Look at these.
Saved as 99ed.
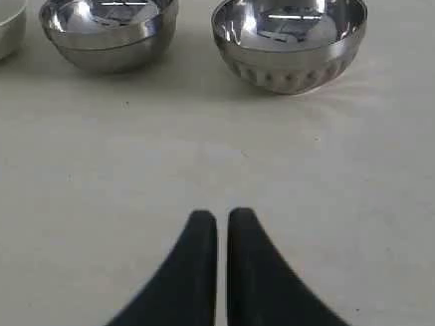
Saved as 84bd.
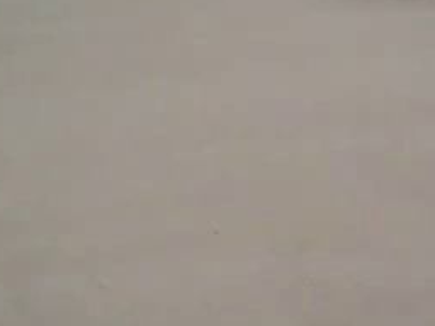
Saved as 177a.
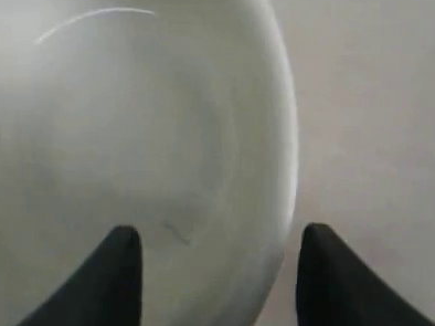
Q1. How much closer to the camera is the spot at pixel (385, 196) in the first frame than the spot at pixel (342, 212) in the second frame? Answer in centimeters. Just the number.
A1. 5.2

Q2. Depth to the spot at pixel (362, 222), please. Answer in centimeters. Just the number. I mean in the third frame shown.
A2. 12.8

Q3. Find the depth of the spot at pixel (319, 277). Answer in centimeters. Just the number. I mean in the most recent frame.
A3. 10.1

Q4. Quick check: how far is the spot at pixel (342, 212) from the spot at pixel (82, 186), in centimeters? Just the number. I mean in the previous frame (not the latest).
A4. 14.5

